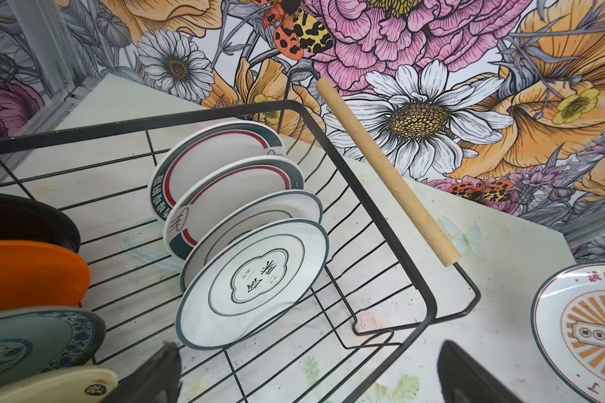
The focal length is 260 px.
**Looking at the picture, is the orange plate located at [6, 275] to the right or to the left of the fingertips?**
left

**Relative to the black plate located at [32, 217], where is the orange plate located at [6, 275] along the camera's left/right, up/down and forward/back axes? Report lengths in mm. Roughly is fine.**
left 10, down 48, back 12

